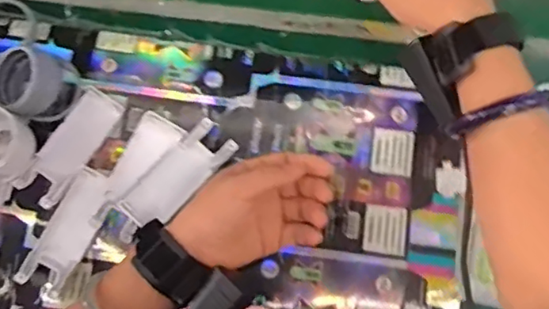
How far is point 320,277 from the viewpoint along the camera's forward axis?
0.493m

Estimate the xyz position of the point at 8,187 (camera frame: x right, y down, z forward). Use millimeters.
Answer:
(-225, 28, 507)

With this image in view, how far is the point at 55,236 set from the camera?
50.0cm

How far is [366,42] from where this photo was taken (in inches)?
21.16

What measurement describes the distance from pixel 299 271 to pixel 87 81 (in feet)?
0.821

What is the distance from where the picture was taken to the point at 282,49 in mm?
538

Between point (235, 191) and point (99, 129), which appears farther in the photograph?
point (99, 129)

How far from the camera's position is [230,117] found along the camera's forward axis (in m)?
0.529

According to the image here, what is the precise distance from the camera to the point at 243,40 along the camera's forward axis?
1.773 feet

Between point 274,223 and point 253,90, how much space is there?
12.3 centimetres

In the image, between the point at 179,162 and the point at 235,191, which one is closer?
the point at 235,191

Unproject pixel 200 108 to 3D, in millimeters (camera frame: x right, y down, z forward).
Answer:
(-66, -41, 532)

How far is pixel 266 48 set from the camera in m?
0.538

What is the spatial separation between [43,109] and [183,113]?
0.118 m

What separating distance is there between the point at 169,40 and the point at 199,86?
0.053m

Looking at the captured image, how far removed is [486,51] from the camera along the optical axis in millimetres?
370

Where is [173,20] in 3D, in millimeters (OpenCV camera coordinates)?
(-93, -123, 546)

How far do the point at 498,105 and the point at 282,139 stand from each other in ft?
0.675

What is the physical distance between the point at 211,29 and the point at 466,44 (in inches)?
9.85

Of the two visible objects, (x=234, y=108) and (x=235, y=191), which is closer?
(x=235, y=191)

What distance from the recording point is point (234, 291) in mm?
434
